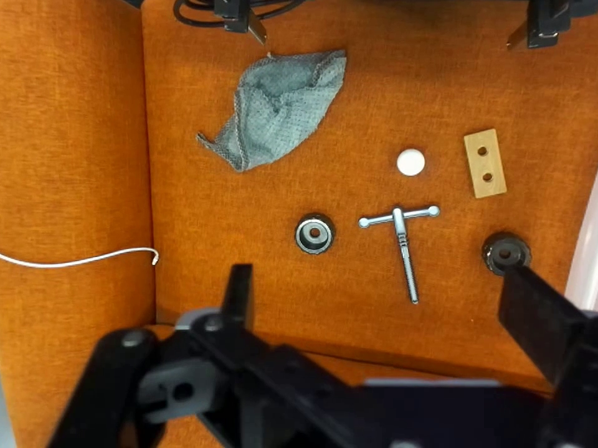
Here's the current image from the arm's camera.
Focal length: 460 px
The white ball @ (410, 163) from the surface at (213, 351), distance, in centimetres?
about 55.9 centimetres

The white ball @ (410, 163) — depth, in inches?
about 24.6 inches

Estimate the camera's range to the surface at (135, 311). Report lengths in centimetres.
about 77.6 centimetres

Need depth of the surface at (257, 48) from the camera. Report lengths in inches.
about 25.7 inches

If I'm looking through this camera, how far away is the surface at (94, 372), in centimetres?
about 9.6 centimetres

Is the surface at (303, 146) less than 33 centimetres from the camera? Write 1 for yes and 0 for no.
0

